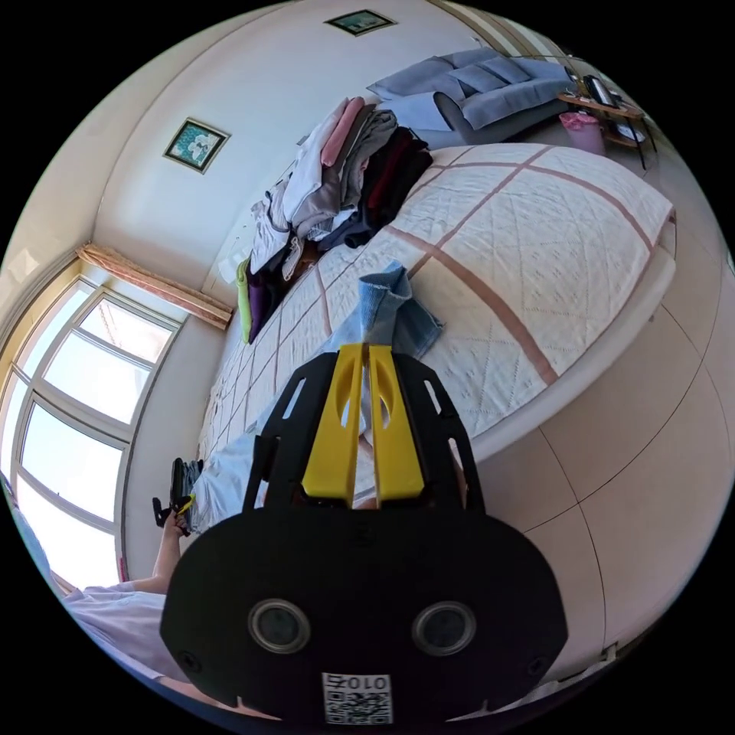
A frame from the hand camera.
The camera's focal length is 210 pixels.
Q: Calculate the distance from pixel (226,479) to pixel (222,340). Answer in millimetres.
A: 2048
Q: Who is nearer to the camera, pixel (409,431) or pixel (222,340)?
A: pixel (409,431)
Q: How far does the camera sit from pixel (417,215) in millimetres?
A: 306
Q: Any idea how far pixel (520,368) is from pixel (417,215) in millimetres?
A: 314
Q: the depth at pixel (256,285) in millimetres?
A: 643
